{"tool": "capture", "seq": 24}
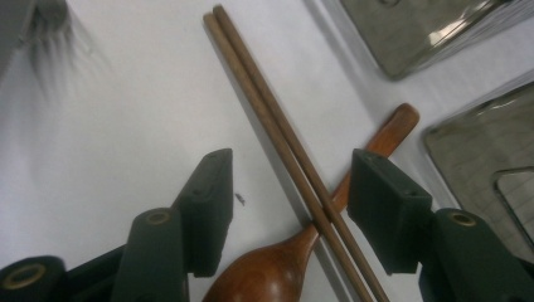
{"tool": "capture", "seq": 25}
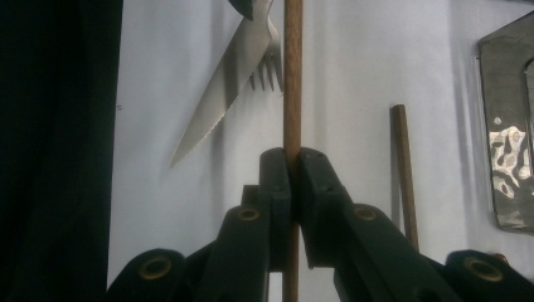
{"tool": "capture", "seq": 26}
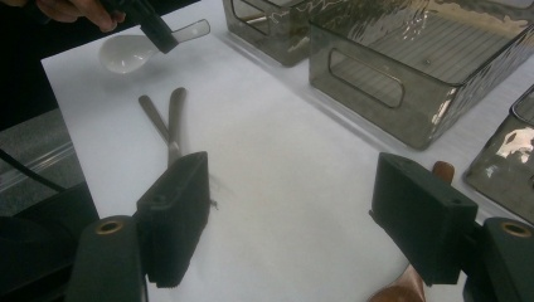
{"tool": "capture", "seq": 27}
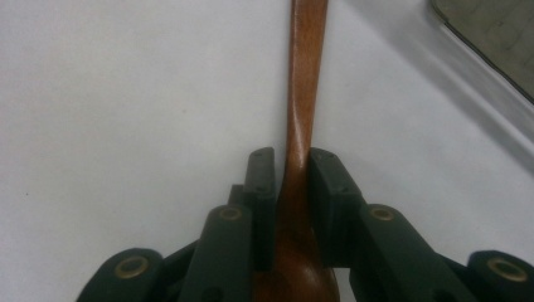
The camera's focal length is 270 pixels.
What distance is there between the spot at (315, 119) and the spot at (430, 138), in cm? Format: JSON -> {"answer_cm": 5.0}
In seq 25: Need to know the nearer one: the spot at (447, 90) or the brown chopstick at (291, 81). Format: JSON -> {"answer": "brown chopstick at (291, 81)"}
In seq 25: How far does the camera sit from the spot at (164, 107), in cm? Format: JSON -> {"answer_cm": 16.4}
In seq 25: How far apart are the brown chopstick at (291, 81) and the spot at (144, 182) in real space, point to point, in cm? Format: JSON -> {"answer_cm": 11.1}
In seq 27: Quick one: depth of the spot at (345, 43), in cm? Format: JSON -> {"answer_cm": 11.8}
